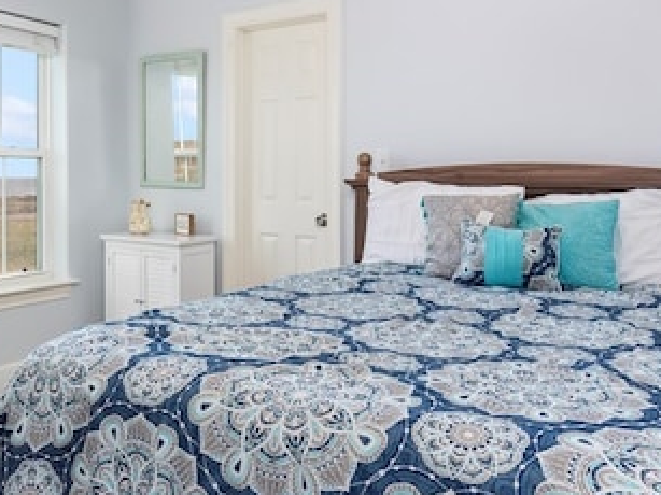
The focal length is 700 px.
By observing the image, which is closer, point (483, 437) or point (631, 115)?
point (483, 437)

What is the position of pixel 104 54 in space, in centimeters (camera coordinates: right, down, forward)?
(-141, -120, 420)

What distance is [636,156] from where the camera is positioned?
123 inches

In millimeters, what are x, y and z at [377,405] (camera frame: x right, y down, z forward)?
(77, 278, 1276)

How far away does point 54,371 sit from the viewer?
1.58 metres

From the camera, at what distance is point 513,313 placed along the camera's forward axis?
2151 millimetres

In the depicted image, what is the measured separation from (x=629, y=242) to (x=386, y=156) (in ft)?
4.09

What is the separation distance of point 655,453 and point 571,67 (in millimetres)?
2446

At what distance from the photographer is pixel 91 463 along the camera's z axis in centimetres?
149

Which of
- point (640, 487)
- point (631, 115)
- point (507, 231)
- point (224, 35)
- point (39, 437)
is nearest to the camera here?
point (640, 487)

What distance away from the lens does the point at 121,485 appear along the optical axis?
144cm

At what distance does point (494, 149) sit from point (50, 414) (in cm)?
244

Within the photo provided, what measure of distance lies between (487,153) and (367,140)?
626 millimetres

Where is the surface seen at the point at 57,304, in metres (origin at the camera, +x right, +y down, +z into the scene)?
(-1.60, 0.33, 3.96)

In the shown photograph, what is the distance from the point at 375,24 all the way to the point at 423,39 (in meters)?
0.27

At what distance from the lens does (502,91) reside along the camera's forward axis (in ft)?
11.0

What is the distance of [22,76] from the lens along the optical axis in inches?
150

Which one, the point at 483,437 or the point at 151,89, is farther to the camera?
the point at 151,89

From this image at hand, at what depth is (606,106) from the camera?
10.4 feet

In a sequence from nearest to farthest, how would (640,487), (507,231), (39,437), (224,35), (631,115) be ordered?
(640,487) < (39,437) < (507,231) < (631,115) < (224,35)

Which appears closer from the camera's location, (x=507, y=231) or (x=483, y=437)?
(x=483, y=437)

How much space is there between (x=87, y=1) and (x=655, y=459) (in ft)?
13.0

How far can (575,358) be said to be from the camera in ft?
5.33
